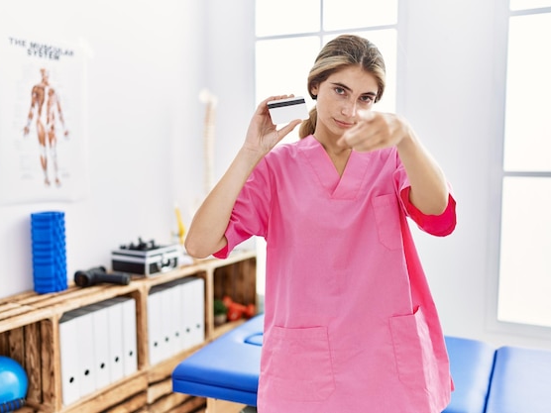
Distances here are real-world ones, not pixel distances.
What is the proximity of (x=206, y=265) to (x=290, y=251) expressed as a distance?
1.74 m

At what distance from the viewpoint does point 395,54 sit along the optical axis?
287 cm

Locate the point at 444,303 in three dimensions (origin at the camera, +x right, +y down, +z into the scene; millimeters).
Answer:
(871, 501, 2804)

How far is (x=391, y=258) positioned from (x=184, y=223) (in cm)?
230

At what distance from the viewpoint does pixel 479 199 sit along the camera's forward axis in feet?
8.85

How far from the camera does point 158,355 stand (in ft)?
8.32

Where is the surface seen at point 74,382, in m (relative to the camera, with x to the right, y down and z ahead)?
(-0.78, 0.69, 2.10)

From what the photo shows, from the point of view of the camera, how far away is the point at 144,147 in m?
2.88

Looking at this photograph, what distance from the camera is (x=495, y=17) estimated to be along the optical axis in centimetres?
261

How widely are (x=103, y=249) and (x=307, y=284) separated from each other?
1772 millimetres

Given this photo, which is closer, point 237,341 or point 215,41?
point 237,341

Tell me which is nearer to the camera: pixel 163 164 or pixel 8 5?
pixel 8 5

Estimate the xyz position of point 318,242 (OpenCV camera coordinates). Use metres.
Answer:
(0.09, 0.07, 1.09)

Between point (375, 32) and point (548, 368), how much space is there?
72.6 inches

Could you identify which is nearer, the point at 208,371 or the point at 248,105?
the point at 208,371

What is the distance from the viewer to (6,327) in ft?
5.91

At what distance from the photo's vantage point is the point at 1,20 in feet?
6.85

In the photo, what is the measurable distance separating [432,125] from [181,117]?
1415 millimetres

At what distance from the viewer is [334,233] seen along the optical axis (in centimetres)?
109

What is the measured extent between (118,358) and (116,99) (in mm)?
1250

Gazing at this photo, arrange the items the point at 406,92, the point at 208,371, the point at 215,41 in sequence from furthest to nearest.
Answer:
the point at 215,41 > the point at 406,92 > the point at 208,371

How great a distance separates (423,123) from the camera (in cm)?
281

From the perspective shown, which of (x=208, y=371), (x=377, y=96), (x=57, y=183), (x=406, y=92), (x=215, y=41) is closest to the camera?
(x=377, y=96)
